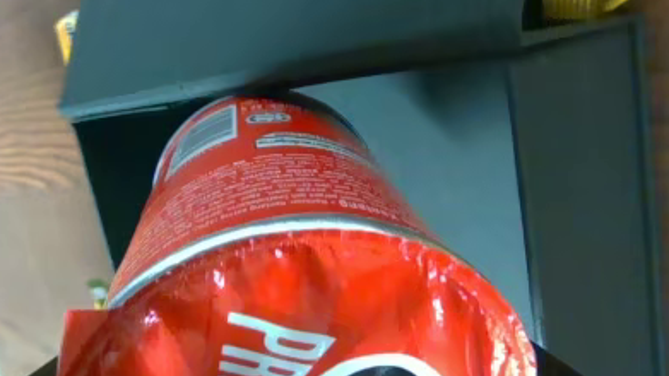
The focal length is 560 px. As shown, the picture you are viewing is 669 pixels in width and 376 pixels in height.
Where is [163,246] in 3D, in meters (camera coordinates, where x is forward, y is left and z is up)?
(0.075, 0.023, -0.008)

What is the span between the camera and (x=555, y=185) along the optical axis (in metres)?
0.134

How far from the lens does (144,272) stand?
0.070 meters

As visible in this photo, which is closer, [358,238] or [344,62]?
[358,238]

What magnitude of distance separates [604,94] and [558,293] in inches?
2.09

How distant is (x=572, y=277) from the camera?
0.467ft

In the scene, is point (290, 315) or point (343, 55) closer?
point (290, 315)

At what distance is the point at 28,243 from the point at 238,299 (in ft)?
1.887

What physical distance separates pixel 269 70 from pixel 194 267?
94 mm

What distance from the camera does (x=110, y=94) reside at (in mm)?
196

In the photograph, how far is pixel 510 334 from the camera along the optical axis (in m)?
0.076

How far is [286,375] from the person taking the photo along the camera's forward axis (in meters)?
0.074

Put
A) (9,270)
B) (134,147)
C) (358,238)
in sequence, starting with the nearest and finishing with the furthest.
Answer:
(358,238) → (134,147) → (9,270)

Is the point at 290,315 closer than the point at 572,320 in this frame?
Yes

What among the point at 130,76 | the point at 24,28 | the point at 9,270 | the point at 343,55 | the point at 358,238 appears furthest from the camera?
the point at 9,270

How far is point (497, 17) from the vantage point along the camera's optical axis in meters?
0.117

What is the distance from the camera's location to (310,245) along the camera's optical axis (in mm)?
71

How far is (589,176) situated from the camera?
0.145 metres

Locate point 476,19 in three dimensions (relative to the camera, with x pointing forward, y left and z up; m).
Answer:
(0.120, -0.030, 0.036)

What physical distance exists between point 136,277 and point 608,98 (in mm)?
130

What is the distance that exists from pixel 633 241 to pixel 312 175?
11.8cm

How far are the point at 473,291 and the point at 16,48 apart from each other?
1.554ft

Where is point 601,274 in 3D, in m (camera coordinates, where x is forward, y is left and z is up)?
(0.152, -0.070, -0.023)
